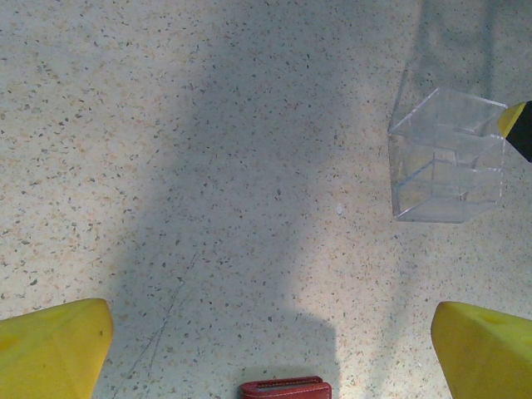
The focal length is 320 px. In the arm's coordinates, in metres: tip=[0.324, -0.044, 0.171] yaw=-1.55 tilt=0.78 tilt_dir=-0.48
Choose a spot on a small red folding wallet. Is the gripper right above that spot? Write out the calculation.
Small red folding wallet: pixel (303, 386)
Where the gripper would land: (177, 283)
Gap right in the image: about 0.096 m
Gap up in the image: about -0.078 m
Image right, in the arm's axes = (cos(yaw), sin(yaw)) = (cos(-1.55), sin(-1.55)) = (0.021, -1.000)
Image up, in the arm's axes = (-sin(yaw), cos(yaw)) = (1.000, 0.021)
Move = gap right * image right + gap up * image up = 0.096 * (0.021, -1.000) + (-0.078) * (1.000, 0.021) = (-0.076, -0.098) m
Target = tip + move = (0.324, -0.044) + (-0.076, -0.098) = (0.248, -0.142) m
Length of the move = sqrt((-0.076)^2 + (-0.098)^2) = 0.124 m
Lined up (within 0.02 m)? 0.124 >= 0.02, so no
